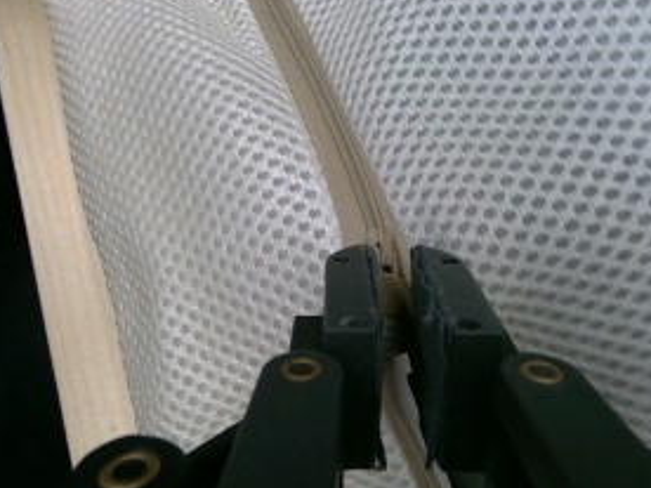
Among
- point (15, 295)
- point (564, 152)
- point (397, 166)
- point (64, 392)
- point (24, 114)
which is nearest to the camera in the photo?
point (564, 152)

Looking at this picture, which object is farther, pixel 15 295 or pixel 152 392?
pixel 15 295

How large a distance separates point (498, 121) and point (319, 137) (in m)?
0.041

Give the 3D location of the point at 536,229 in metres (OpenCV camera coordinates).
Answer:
(0.040, -0.003, 0.096)

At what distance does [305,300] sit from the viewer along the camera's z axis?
105 millimetres

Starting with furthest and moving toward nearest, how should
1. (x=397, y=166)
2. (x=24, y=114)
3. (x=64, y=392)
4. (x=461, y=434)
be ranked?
(x=24, y=114), (x=64, y=392), (x=397, y=166), (x=461, y=434)

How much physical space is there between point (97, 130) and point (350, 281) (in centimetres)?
10.7

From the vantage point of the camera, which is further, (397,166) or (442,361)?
(397,166)

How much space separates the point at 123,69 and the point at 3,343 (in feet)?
0.716

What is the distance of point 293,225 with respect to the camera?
0.109m

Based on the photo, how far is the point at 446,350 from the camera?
0.072 meters

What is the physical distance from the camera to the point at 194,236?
12.2 centimetres

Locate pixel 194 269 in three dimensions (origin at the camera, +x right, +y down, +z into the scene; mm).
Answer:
(-30, 6, 121)

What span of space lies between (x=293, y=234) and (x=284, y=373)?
0.047 meters

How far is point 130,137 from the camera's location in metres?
0.144

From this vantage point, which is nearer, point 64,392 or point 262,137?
point 262,137

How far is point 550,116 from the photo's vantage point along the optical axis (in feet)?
0.322

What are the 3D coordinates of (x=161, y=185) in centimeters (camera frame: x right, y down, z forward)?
(-4.2, -1.5, 13.2)

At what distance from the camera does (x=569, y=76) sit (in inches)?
3.86

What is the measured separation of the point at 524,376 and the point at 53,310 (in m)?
0.189

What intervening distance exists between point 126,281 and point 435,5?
4.22 inches

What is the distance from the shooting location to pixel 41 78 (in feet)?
0.742

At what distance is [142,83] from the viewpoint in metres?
0.145
